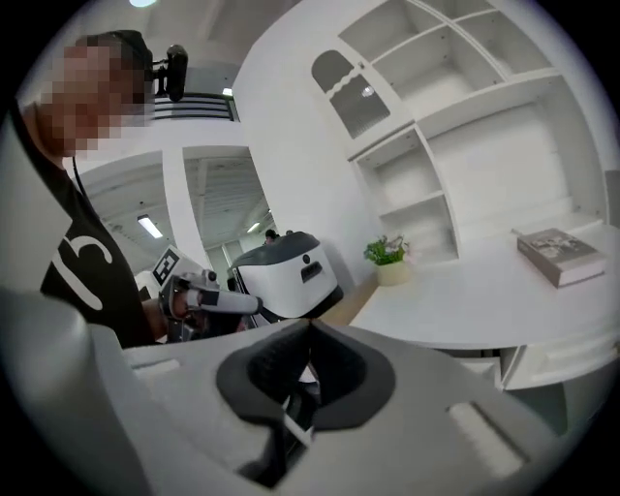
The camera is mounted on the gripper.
Estimate the distance between the camera and the spot at pixel [422, 203]. Answer: about 60.5 cm
Give the depth of the spot at pixel [333, 179] relative to the camera. Answer: about 93.3 cm
Does the camera see the spot at pixel [393, 125] at a greater distance than the spot at pixel [304, 270]? Answer: no
How far apart, point to point, are the spot at pixel [259, 320] and the spot at pixel [304, 270]? Answer: about 37.1 cm
